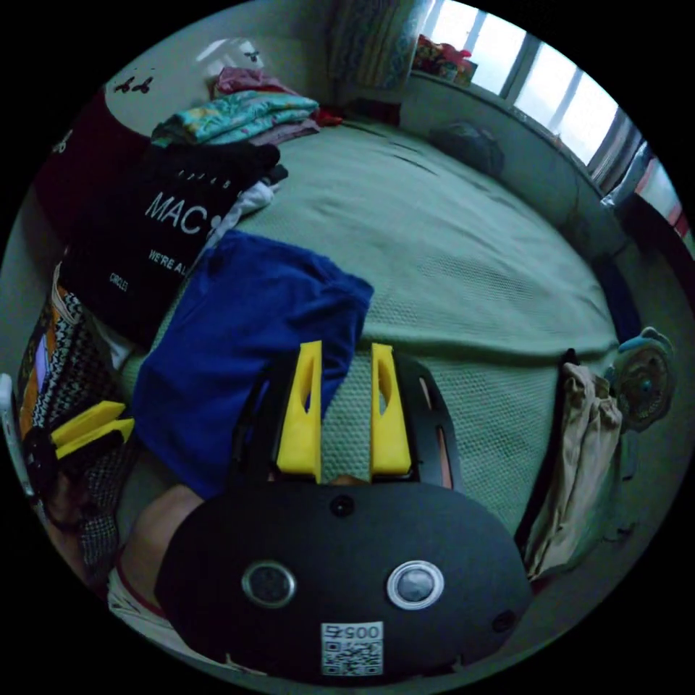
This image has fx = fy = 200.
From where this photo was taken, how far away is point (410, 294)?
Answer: 0.261 m
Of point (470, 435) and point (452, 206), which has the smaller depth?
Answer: Point (470, 435)
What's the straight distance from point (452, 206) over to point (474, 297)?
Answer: 0.283 m
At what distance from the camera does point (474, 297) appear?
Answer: 0.284 m
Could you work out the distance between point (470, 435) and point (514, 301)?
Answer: 0.272 m
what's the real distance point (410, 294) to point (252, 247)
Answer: 0.225 m
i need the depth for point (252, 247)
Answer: 0.233 m
